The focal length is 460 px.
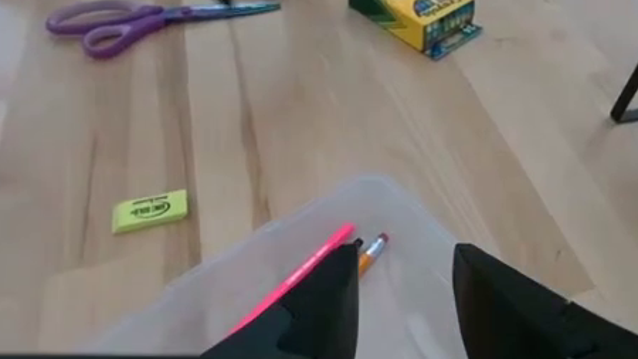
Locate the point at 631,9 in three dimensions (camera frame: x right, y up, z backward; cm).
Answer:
(32.2, 17.6, -44.4)

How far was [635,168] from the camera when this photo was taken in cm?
32.3

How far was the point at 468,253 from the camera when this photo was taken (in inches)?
3.79

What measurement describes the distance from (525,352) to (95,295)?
0.275 m

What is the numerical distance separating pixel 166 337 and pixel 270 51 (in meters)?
0.257

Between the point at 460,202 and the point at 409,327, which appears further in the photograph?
the point at 460,202

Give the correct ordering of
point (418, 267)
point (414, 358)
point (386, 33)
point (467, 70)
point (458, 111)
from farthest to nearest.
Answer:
point (386, 33) > point (467, 70) > point (458, 111) > point (418, 267) > point (414, 358)

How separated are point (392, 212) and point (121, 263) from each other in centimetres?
17.5

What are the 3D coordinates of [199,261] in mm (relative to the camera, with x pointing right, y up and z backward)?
(-74, -51, -295)

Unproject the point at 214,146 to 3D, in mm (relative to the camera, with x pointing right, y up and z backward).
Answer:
(-77, 24, -352)

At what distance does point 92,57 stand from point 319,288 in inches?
16.23

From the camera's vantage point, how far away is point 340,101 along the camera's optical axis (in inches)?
14.85

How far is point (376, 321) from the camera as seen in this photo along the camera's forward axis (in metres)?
0.264

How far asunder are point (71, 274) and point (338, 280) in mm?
263

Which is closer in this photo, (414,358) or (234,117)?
(414,358)

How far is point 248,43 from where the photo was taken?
427mm

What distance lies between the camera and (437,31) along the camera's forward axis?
403 mm

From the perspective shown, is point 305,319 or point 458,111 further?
point 458,111

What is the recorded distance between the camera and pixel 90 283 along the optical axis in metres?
0.289

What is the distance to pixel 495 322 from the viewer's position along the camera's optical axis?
0.078 meters

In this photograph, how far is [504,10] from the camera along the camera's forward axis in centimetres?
44.8

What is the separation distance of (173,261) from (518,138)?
0.866 ft

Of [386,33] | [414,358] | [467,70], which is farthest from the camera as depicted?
[386,33]
